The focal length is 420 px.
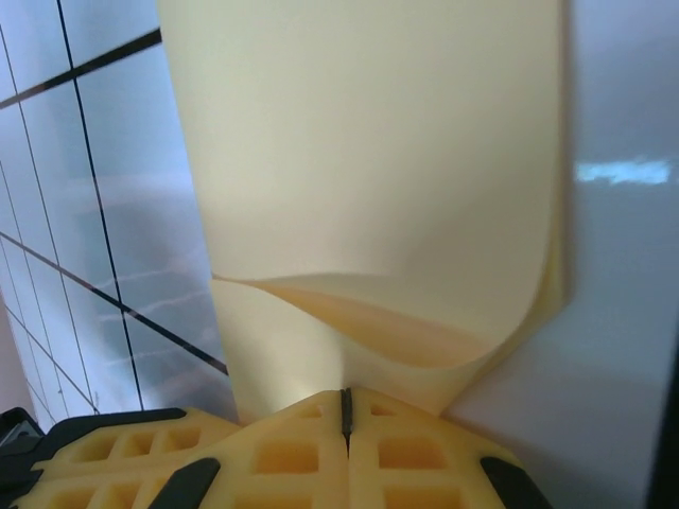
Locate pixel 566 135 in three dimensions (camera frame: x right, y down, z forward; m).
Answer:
(0.029, -0.016, 0.054)

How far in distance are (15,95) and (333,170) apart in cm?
24.7

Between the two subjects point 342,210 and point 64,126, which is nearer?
point 342,210

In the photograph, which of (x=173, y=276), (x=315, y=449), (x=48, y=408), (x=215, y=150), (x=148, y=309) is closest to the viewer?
(x=315, y=449)

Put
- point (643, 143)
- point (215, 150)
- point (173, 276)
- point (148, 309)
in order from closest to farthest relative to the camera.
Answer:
point (643, 143) < point (215, 150) < point (173, 276) < point (148, 309)

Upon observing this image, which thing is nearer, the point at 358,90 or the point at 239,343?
the point at 358,90

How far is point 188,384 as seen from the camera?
16.0 centimetres

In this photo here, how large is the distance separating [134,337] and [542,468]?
0.18m

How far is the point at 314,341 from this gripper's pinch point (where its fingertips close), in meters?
0.02

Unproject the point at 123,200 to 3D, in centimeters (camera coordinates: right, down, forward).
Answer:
(-8.4, -2.3, 16.2)

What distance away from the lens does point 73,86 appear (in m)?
0.17

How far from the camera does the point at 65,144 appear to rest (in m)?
0.19

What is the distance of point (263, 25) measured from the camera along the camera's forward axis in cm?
8.6

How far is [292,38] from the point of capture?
0.08 metres

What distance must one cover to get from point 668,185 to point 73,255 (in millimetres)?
259

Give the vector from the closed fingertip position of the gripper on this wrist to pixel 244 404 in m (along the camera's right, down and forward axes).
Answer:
(-0.032, 0.011, 0.038)

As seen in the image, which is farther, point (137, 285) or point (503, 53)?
point (137, 285)

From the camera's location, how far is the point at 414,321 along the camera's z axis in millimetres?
77

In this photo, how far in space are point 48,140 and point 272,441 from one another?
0.22 m

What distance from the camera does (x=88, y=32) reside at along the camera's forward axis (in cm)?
14.6

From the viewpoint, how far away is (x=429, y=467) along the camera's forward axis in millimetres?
71

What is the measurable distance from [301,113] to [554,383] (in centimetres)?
6.6

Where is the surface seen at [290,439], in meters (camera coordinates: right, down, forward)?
(-0.008, 0.030, 0.070)

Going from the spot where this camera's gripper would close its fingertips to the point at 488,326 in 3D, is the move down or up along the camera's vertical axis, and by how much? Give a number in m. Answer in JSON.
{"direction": "up", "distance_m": 0.024}

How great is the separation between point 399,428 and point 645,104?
0.190ft

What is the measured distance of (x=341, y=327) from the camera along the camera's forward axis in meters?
0.09

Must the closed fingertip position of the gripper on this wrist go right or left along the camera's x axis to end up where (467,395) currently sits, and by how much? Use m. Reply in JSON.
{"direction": "right", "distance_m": 0.021}
